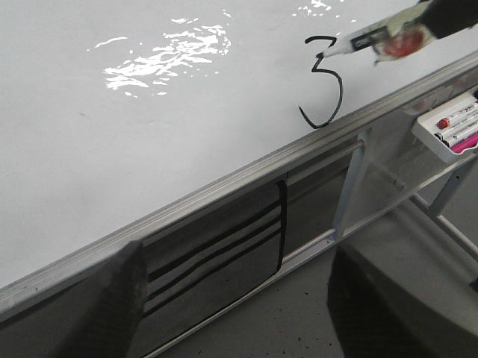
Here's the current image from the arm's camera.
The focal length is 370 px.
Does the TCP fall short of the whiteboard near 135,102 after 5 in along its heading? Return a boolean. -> true
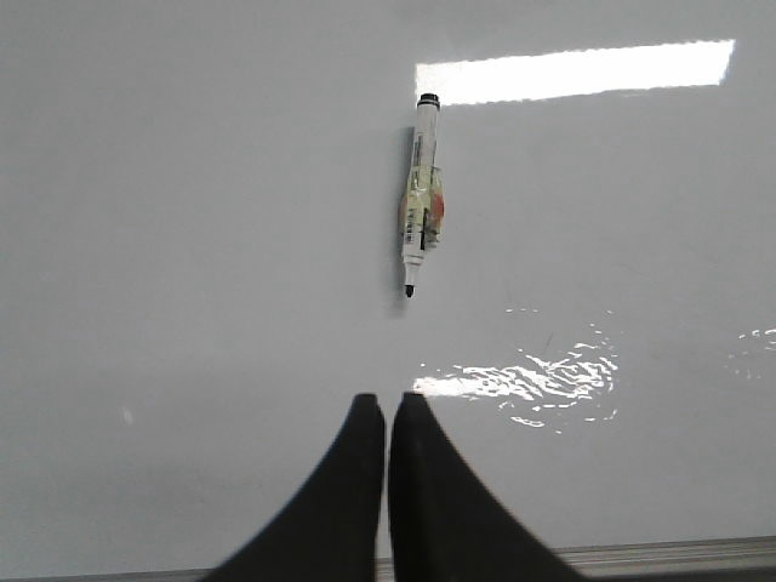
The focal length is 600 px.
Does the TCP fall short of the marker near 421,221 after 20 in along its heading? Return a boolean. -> false
